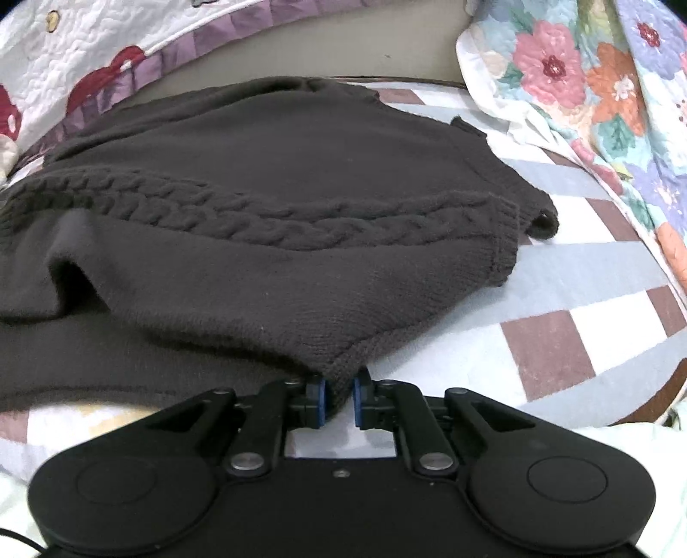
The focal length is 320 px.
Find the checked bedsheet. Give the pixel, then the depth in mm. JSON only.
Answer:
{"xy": [593, 275], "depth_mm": 220}

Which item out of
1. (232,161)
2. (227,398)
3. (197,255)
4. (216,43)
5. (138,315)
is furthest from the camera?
(216,43)

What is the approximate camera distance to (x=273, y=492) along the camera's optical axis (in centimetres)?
4.9

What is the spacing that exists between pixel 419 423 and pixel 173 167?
29.9cm

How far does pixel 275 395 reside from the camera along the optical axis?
3.49 inches

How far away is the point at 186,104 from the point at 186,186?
8.65 inches

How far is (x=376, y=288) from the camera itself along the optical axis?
0.149 m

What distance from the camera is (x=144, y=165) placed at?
264 millimetres

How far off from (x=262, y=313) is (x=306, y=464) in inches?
3.76

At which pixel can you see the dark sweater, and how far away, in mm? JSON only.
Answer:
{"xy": [275, 180], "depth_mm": 244}

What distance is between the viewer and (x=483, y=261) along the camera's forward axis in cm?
16.7

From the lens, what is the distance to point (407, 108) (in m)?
0.368

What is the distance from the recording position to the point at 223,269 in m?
0.169

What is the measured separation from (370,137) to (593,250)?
247mm

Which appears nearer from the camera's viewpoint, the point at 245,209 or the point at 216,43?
the point at 245,209

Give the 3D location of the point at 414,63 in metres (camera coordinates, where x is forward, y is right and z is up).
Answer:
(0.418, 0.122, 0.385)

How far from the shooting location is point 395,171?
0.254m

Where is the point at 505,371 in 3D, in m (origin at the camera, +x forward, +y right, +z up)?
(0.175, 0.101, -0.047)

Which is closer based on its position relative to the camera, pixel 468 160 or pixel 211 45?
pixel 468 160
